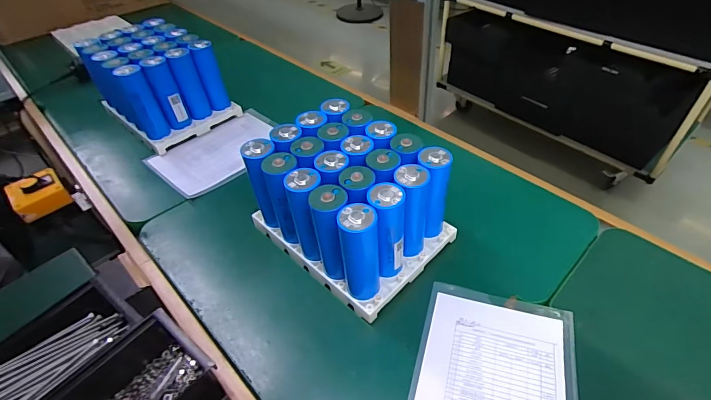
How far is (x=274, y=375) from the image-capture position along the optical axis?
16.38 inches

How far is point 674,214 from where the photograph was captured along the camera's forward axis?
7.011 ft

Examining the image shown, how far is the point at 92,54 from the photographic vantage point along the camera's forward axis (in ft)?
2.190

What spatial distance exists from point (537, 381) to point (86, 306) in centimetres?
55.8

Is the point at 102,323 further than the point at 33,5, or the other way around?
the point at 33,5

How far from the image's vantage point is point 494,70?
2.016 metres

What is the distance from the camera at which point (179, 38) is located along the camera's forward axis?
2.324 feet

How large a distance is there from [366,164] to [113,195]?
18.17 inches

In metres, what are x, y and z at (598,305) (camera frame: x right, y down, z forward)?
(0.296, 0.129, 0.437)

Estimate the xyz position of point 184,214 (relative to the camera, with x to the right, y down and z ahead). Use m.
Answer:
(-0.255, 0.022, 0.598)

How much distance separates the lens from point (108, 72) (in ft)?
2.073

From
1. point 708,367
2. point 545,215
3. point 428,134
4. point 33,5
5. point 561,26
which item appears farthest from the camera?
point 561,26

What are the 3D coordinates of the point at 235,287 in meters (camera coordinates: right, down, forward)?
(-0.154, 0.114, 0.507)

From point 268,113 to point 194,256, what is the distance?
366 mm

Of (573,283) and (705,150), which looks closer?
(573,283)

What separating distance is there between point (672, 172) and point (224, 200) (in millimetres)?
2496

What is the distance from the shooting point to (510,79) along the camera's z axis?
6.501ft

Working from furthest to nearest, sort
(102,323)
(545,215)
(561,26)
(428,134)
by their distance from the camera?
(561,26), (428,134), (545,215), (102,323)

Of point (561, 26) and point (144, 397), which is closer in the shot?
point (144, 397)

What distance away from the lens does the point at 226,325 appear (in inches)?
18.12

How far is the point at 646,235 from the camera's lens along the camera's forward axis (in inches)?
19.88

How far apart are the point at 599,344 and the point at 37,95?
1108 millimetres

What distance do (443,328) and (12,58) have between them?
1165mm
